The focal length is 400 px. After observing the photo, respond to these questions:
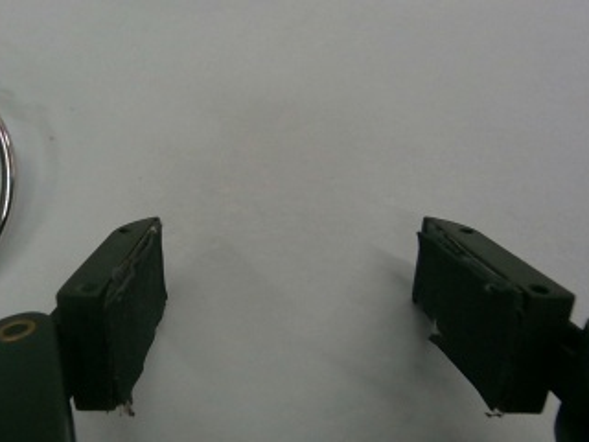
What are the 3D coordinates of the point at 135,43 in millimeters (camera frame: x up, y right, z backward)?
(68, -61, -147)

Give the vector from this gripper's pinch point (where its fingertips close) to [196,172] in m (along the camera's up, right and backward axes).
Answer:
(0.024, -0.028, -0.010)

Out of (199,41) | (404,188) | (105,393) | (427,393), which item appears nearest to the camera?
(105,393)

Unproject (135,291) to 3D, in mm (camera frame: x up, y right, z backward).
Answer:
(-13, -30, -72)

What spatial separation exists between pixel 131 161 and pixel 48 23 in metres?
0.080

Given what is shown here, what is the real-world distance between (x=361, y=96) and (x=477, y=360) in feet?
0.318

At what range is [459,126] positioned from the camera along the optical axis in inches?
5.54

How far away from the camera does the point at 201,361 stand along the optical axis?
0.319 feet

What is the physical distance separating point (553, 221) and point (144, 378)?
0.124 meters

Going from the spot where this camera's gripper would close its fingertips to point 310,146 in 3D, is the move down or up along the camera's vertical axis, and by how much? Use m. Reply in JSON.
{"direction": "up", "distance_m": 0.033}

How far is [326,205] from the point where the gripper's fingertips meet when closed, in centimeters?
2.0

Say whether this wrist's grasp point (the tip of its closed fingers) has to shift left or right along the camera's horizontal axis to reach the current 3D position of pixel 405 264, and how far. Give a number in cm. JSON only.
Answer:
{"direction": "right", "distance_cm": 3.3}

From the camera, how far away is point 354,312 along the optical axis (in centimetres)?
10.7

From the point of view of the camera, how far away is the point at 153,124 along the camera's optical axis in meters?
0.130

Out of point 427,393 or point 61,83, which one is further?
point 61,83

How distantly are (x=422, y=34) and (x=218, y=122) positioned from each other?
0.296 feet

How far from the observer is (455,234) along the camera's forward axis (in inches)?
3.42

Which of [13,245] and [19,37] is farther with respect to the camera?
[19,37]

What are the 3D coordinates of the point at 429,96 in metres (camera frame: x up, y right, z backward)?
(0.044, 0.047, -0.146)

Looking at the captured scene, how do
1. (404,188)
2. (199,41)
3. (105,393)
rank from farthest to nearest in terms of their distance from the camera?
1. (199,41)
2. (404,188)
3. (105,393)

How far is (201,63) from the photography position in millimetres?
145

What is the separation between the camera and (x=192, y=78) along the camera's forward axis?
0.141 meters

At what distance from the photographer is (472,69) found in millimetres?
155

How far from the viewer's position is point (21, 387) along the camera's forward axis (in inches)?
1.93

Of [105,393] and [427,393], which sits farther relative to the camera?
[427,393]

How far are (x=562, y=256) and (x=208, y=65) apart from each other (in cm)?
12.9

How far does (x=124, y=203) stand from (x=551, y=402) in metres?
0.115
